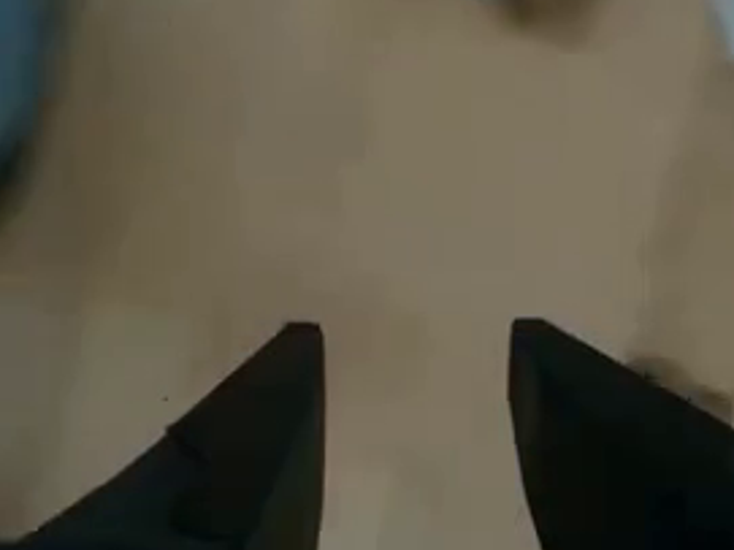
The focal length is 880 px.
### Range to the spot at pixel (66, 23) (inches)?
Roughly 13.6 in

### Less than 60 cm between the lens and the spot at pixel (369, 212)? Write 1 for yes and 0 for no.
1

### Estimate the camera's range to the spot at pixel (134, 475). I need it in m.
Roughly 0.068 m

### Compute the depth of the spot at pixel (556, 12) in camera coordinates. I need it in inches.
Roughly 14.2 in

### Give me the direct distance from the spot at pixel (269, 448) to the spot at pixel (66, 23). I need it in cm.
Roughly 31.8 cm

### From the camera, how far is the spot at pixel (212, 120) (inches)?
Roughly 13.8 in

